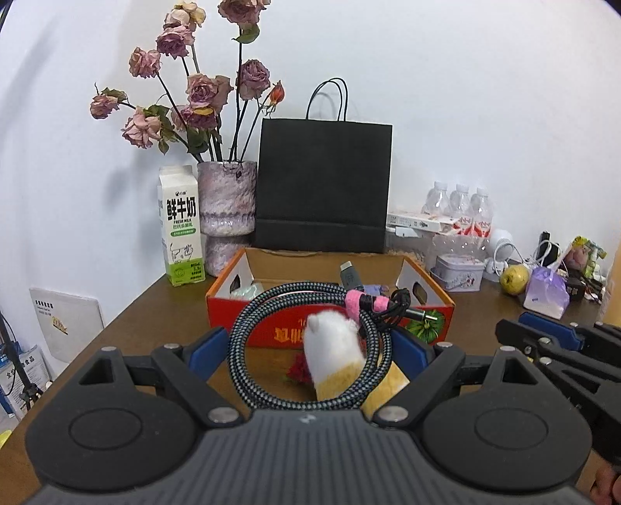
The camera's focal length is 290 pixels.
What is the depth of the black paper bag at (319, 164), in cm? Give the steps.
True span ≈ 24.9 cm
Edges: (259, 161), (390, 169)
Span in the image = √((390 − 259)² + (169 − 161)²) = 131 px
Distance from the camera = focal length × true span ÷ span in the image = 290 × 24.9 ÷ 131 = 55.1 cm
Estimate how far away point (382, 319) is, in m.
0.145
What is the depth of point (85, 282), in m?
0.726
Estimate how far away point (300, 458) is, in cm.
4.6
